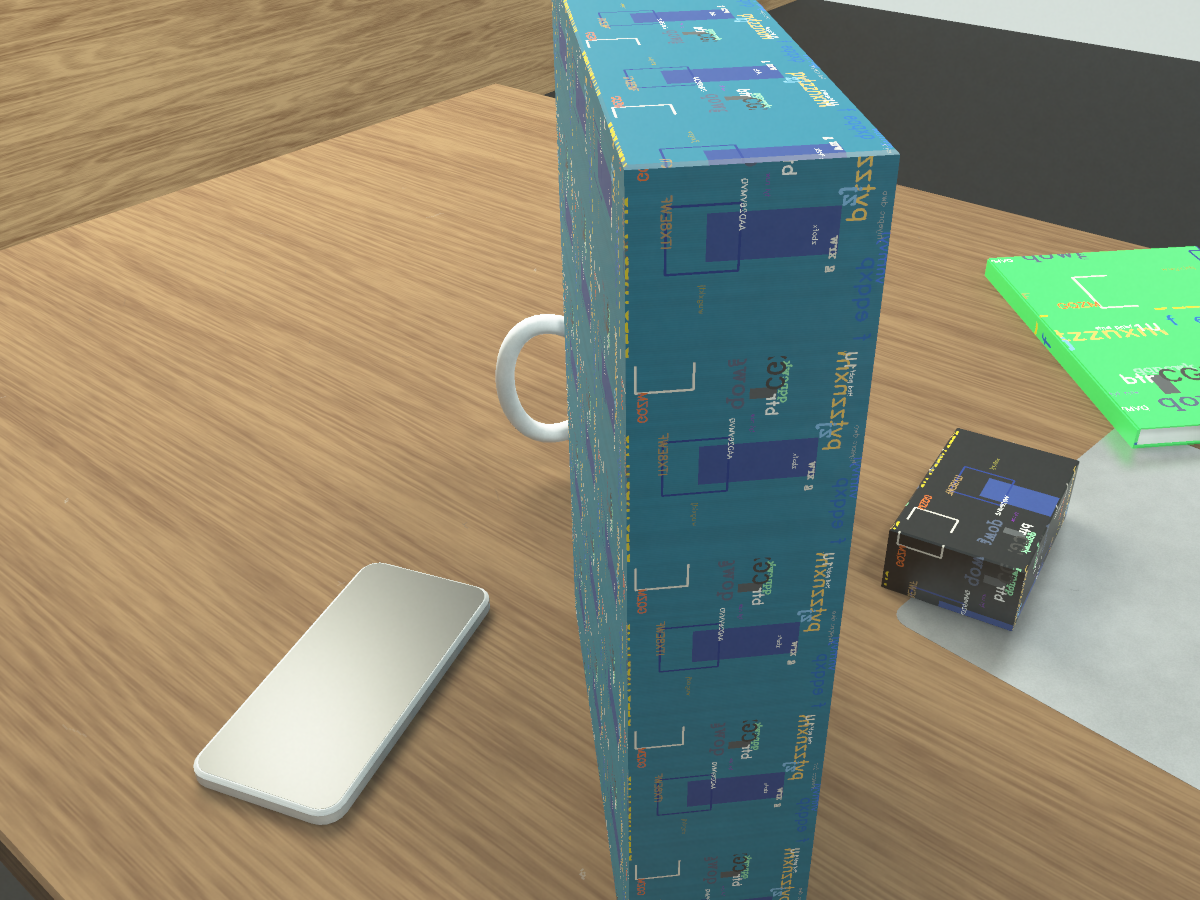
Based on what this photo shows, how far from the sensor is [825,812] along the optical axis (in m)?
0.455

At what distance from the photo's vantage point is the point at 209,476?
65.1 centimetres

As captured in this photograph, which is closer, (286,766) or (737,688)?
(737,688)

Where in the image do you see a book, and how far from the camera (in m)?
(1119,332), 0.742 m

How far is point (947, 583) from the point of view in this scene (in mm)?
541

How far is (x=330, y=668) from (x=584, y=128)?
0.949ft

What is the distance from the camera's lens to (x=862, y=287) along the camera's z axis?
0.257 metres

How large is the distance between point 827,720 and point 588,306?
0.137 metres

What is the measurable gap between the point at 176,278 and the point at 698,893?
655mm

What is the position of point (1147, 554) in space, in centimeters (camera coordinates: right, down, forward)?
(26.8, 5.1, 58.0)

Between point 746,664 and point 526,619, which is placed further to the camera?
point 526,619

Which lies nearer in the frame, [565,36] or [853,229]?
[853,229]

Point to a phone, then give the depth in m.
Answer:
[343,694], 0.500 m

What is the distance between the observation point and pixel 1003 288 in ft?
2.667

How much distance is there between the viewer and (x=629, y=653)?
12.18 inches

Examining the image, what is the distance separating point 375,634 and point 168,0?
301.3 cm

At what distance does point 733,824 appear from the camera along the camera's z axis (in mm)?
352

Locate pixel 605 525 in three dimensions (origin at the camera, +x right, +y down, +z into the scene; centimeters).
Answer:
(0.2, 2.2, 34.8)

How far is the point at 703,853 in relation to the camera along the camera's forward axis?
0.358 metres
